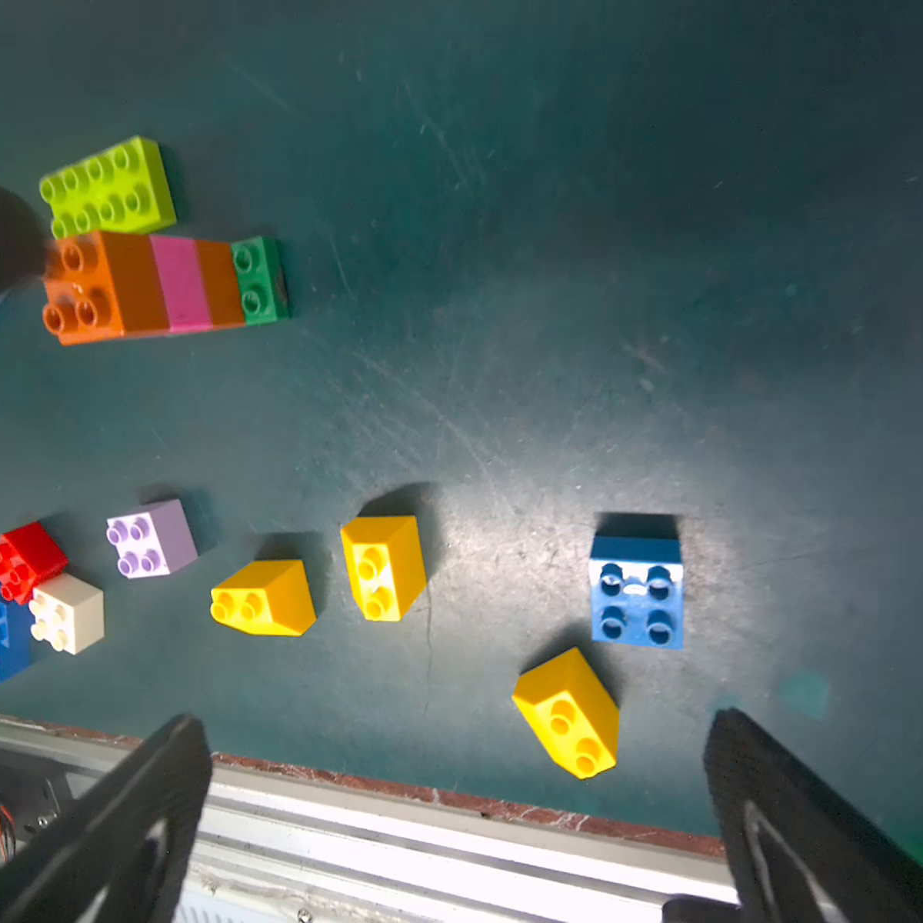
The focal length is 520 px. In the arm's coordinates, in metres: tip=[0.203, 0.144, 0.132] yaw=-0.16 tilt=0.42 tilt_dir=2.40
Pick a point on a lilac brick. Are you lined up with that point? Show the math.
Lilac brick: pixel (150, 536)
Spot straight below the gripper: (557, 517)
Error right in the image ≈ -0.200 m
Error up in the image ≈ -0.028 m
Image right, in the arm's axes = (cos(yaw), sin(yaw)) = (cos(-0.16), sin(-0.16)) = (0.987, -0.159)
Image up, in the arm's axes = (-sin(yaw), cos(yaw)) = (0.159, 0.987)
Move = error right * image right + error up * image up = -0.200 * (0.987, -0.159) + (-0.028) * (0.159, 0.987) = (-0.202, 0.004) m
Target = tip + move = (0.203, 0.144) + (-0.202, 0.004) = (0.001, 0.148) m
Distance to move = sqrt((-0.202)^2 + 0.004^2) = 0.202 m
Lined up (within 0.02 m)? 0.202 >= 0.02, so no
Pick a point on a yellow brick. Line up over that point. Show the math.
Yellow brick: pixel (565, 703)
Spot straight below the gripper: (557, 517)
Error right in the image ≈ 0.010 m
Error up in the image ≈ -0.059 m
Image right, in the arm's axes = (cos(yaw), sin(yaw)) = (cos(-0.16), sin(-0.16)) = (0.987, -0.159)
Image up, in the arm's axes = (-sin(yaw), cos(yaw)) = (0.159, 0.987)
Move = error right * image right + error up * image up = 0.010 * (0.987, -0.159) + (-0.059) * (0.159, 0.987) = (0.000, -0.060) m
Target = tip + move = (0.203, 0.144) + (0.000, -0.060) = (0.203, 0.084) m
Distance to move = sqrt(0.000^2 + (-0.060)^2) = 0.060 m
Already lined up (within 0.02 m)? 0.060 >= 0.02, so no
